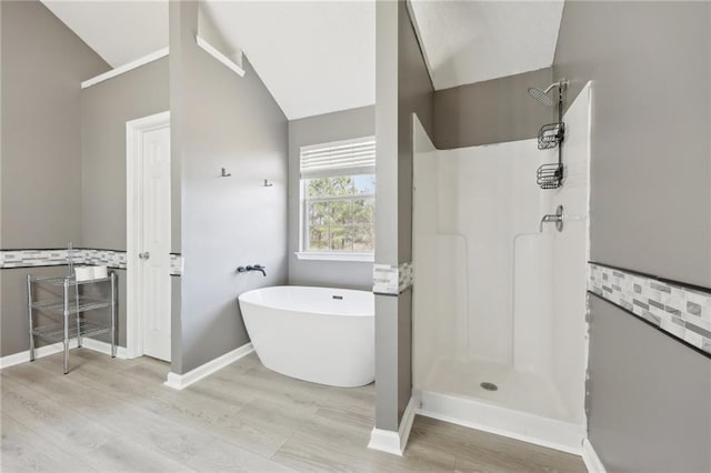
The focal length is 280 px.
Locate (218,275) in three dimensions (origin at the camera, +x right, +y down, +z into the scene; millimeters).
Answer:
(-1170, 336, 2428)

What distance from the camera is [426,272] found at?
6.57 feet

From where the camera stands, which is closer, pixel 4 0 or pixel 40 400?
pixel 40 400

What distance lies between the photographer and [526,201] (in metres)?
2.22

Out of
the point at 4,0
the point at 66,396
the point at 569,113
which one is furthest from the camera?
the point at 4,0

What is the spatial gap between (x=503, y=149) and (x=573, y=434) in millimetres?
1886

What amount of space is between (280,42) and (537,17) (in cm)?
203

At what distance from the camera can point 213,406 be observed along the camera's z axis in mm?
1854

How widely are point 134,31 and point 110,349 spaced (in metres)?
3.02

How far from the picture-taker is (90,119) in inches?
111

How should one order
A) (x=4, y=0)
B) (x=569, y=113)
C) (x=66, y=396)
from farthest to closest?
(x=4, y=0)
(x=66, y=396)
(x=569, y=113)

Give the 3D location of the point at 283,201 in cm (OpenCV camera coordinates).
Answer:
(-82, -40, 324)

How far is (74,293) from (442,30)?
4052mm

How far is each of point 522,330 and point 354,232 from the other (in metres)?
1.75

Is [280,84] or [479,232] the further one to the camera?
[280,84]

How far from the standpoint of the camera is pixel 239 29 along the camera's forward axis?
8.36ft

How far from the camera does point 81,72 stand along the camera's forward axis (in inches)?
113

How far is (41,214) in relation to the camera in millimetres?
2627

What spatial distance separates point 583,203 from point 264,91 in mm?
2920

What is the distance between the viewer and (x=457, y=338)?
2408mm

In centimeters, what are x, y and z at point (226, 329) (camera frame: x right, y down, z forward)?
(-113, 81, 249)

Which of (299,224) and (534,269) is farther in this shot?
(299,224)

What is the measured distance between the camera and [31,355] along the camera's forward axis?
8.20 feet
